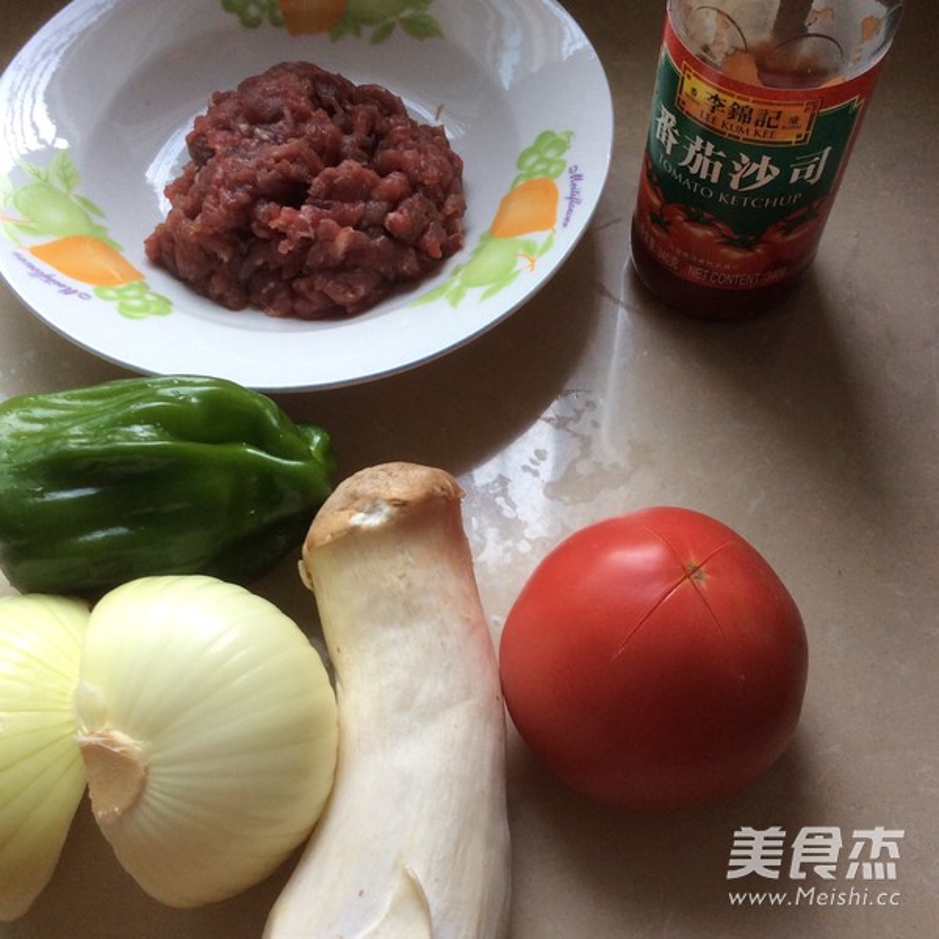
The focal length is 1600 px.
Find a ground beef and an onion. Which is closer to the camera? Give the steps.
Ground beef: at (309, 197), depth ≈ 50.9 cm
Onion: at (201, 733), depth ≈ 39.8 cm
Compare the depths: 39.8 < 50.9
Closer to the camera: onion
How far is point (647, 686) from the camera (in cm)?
40.4
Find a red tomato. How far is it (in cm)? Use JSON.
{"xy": [656, 659], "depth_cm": 40.3}
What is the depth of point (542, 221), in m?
0.503
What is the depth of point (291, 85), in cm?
52.7
